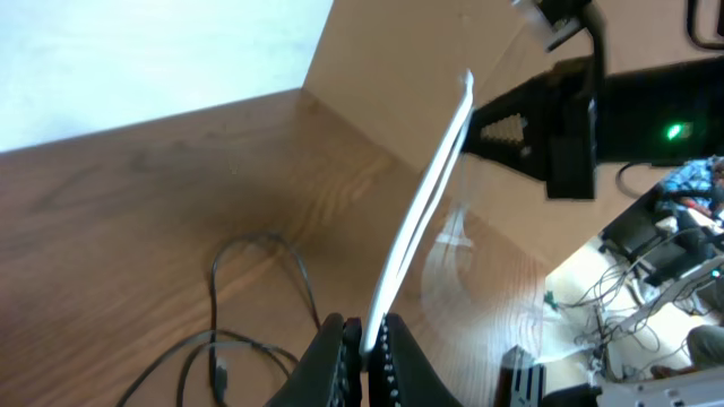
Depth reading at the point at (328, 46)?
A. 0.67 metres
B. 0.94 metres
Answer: B.
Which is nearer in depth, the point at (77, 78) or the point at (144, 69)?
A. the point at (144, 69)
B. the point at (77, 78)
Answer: B.
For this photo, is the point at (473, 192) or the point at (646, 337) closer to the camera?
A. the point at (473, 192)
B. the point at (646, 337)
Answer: A.
